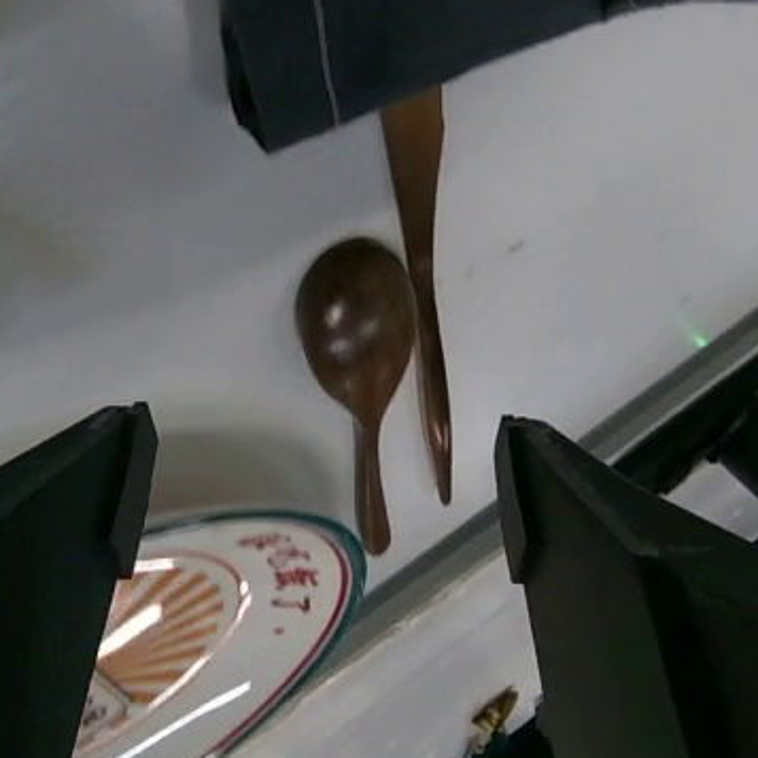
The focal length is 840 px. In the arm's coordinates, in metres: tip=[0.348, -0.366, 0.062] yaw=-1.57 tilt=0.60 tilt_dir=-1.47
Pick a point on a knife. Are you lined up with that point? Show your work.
Knife: at (419, 296)
Spot straight below the gripper: (203, 283)
Error right in the picture ≈ 0.058 m
Error up in the picture ≈ -0.035 m
Picture right, in the arm's axes = (cos(yaw), sin(yaw)) = (cos(-1.57), sin(-1.57)) = (0.001, -1.000)
Picture up, in the arm's axes = (-sin(yaw), cos(yaw)) = (1.000, 0.001)
Move = error right × picture right + error up × picture up = 0.058 × (0.001, -1.000) + (-0.035) × (1.000, 0.001) = (-0.035, -0.058) m
New position = tip + move = (0.348, -0.366) + (-0.035, -0.058) = (0.313, -0.424) m
Distance to move = √((-0.035)² + (-0.058)²) = 0.068 m
Lined up (within 0.02 m)? 0.068 ≥ 0.02, so no
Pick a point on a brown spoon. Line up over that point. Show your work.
Brown spoon: at (359, 332)
Spot straight below the gripper: (203, 283)
Error right in the picture ≈ 0.034 m
Error up in the picture ≈ -0.027 m
Picture right, in the arm's axes = (cos(yaw), sin(yaw)) = (cos(-1.57), sin(-1.57)) = (0.001, -1.000)
Picture up, in the arm's axes = (-sin(yaw), cos(yaw)) = (1.000, 0.001)
Move = error right × picture right + error up × picture up = 0.034 × (0.001, -1.000) + (-0.027) × (1.000, 0.001) = (-0.027, -0.034) m
New position = tip + move = (0.348, -0.366) + (-0.027, -0.034) = (0.321, -0.400) m
Distance to move = √((-0.027)² + (-0.034)²) = 0.043 m
Lined up before the move (within 0.02 m)? 0.043 ≥ 0.02, so no
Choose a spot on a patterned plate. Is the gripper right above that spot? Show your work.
Patterned plate: at (192, 640)
Spot straight below the gripper: (203, 283)
Error right in the picture ≈ -0.026 m
Error up in the picture ≈ -0.153 m
Picture right, in the arm's axes = (cos(yaw), sin(yaw)) = (cos(-1.57), sin(-1.57)) = (0.001, -1.000)
Picture up, in the arm's axes = (-sin(yaw), cos(yaw)) = (1.000, 0.001)
Move = error right × picture right + error up × picture up = -0.026 × (0.001, -1.000) + (-0.153) × (1.000, 0.001) = (-0.153, 0.026) m
New position = tip + move = (0.348, -0.366) + (-0.153, 0.026) = (0.195, -0.340) m
Distance to move = √((-0.153)² + 0.026²) = 0.155 m
Lined up (within 0.02 m)? 0.155 ≥ 0.02, so no
